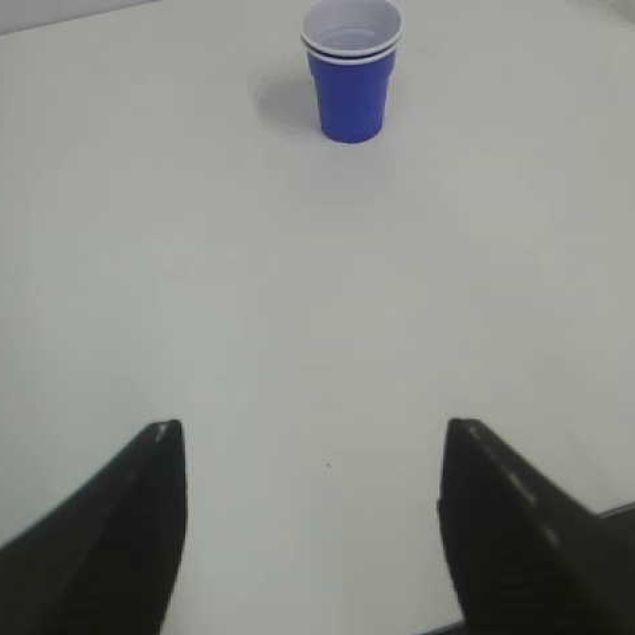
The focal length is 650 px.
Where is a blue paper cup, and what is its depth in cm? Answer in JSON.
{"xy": [351, 68], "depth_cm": 44.5}
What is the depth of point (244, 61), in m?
0.578
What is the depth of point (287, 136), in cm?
51.7
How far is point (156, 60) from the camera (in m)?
0.586
